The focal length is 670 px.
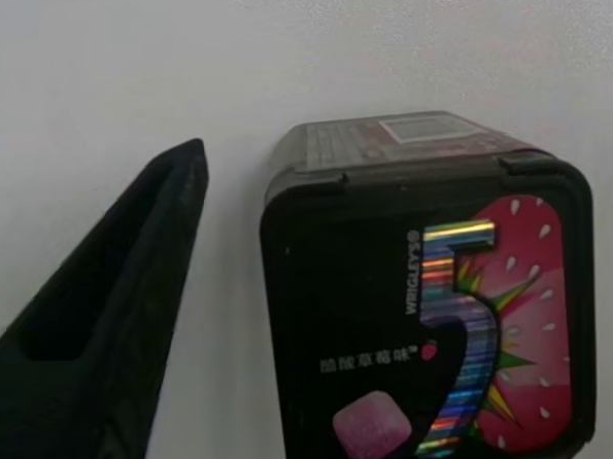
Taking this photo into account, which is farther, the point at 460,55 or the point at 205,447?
the point at 205,447

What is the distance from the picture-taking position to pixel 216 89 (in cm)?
15.4

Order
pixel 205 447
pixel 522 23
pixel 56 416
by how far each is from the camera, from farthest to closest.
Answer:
1. pixel 205 447
2. pixel 522 23
3. pixel 56 416

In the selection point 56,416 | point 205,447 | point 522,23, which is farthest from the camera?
point 205,447

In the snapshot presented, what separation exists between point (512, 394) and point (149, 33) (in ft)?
0.367

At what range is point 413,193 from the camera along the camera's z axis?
0.079m

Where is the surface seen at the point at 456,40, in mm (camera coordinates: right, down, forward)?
(35, -44, 150)

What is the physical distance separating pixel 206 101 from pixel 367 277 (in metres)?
0.087

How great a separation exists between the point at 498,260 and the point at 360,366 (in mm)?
22

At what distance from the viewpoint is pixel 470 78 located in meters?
0.152

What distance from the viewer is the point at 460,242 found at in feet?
0.263

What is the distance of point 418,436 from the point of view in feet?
0.282

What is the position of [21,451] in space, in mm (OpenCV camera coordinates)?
(-27, 21, 69)

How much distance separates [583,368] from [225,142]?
3.88 inches

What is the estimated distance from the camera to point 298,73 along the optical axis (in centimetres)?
15.2

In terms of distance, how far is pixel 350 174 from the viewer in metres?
0.086

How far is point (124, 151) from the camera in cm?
15.8

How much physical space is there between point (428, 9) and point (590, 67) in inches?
1.64

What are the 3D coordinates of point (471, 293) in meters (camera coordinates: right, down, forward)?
(0.021, 0.008, 0.082)

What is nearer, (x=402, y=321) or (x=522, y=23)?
(x=402, y=321)

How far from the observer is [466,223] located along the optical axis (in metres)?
0.079

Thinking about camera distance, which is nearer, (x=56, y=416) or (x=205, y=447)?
(x=56, y=416)

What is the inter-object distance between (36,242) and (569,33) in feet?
0.444
